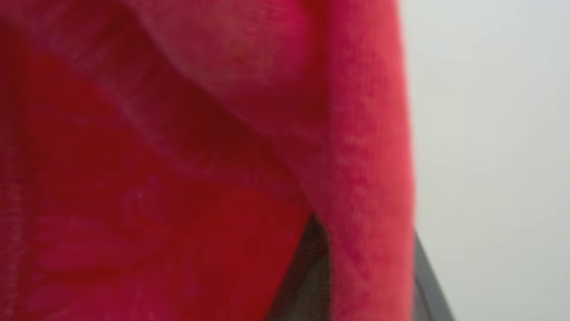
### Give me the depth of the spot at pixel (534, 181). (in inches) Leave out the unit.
20.6

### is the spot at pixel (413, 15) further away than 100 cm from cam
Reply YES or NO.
NO

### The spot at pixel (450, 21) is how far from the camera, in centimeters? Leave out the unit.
56.5

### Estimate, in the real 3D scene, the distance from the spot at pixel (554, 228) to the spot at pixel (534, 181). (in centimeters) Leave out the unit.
8.0

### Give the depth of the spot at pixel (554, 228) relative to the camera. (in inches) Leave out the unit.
20.2

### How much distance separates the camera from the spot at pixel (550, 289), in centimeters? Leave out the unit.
53.5

